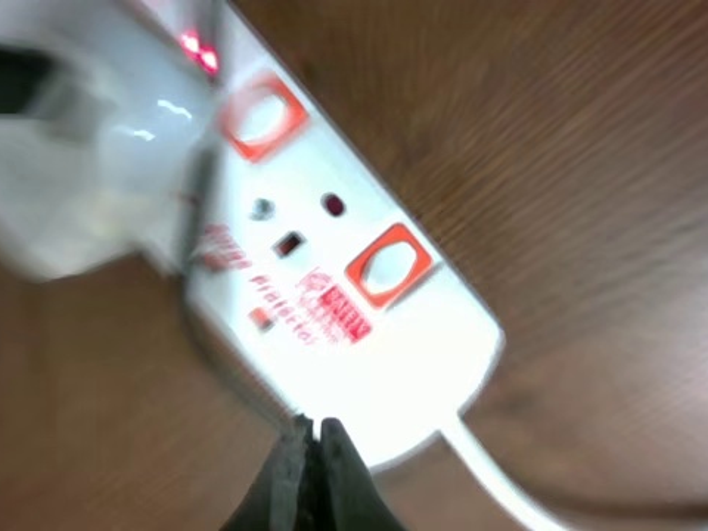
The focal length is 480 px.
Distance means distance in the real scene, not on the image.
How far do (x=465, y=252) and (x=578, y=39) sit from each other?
7.3 centimetres

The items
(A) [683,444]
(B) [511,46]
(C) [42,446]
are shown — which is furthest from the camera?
(C) [42,446]

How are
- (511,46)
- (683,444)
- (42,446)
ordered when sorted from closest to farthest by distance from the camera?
(511,46) < (683,444) < (42,446)

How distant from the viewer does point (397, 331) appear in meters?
0.147

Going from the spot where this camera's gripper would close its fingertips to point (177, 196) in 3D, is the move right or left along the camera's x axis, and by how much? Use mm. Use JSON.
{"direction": "left", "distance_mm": 46}

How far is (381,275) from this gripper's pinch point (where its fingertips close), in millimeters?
61

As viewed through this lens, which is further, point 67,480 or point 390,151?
point 67,480

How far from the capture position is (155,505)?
0.207 m

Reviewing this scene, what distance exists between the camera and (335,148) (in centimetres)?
14.2

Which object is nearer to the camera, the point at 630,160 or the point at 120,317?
the point at 630,160

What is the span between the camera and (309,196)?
0.466ft

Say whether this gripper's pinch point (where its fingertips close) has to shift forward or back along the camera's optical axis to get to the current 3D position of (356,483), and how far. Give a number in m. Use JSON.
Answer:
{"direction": "back", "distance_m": 0.029}

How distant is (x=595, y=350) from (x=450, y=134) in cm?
8.8

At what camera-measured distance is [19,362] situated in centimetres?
20.0

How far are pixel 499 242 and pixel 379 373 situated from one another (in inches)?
2.34

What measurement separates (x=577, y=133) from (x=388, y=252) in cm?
7.1

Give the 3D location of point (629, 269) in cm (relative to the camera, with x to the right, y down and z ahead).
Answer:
(8.9, 0.1, 16.1)

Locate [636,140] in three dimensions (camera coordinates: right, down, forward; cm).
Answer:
(8.7, -3.8, 15.3)

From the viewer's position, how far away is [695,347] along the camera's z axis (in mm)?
164

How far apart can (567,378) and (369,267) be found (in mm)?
84

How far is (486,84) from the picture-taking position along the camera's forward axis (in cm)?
15.4

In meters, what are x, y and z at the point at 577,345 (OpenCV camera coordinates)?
(0.076, 0.027, 0.169)

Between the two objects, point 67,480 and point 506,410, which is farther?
point 67,480

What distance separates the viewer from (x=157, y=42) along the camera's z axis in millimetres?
137

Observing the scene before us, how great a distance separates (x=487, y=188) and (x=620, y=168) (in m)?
0.040

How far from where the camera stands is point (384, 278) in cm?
14.5

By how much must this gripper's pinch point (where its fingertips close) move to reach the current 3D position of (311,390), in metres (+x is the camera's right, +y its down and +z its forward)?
(-0.007, 0.006, 0.062)
